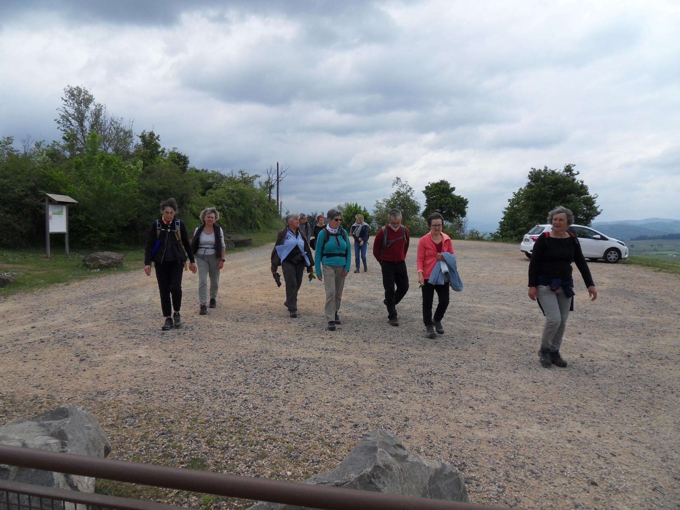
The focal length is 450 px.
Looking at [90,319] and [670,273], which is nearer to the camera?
[90,319]

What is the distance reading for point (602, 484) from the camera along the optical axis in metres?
3.34

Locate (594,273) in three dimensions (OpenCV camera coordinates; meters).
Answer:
(8.64, 0.64, 15.24)

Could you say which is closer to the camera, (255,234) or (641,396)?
(641,396)

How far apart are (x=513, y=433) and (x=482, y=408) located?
531mm

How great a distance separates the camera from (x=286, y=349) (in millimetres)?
6434

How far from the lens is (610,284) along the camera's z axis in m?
13.1

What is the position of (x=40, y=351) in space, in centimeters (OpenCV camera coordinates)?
(-405, 131, 607)

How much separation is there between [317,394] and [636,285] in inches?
475

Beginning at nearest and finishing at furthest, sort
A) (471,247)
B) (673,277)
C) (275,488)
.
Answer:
(275,488), (673,277), (471,247)

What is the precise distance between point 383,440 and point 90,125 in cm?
4394

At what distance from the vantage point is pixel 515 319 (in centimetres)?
881

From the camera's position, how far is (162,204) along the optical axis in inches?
288

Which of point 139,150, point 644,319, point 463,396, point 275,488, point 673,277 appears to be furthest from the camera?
point 139,150

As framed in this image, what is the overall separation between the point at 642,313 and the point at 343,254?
6.66m

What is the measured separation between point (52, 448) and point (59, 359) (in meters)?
3.44

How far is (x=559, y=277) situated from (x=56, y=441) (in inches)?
214

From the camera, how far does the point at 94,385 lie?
4.95m

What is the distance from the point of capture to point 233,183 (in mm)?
33406

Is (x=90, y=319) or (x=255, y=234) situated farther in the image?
(x=255, y=234)

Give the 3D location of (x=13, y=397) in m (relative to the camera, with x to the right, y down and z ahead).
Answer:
(-3.34, 1.45, 4.59)

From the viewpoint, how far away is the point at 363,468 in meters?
2.67

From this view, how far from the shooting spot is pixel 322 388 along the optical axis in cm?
500
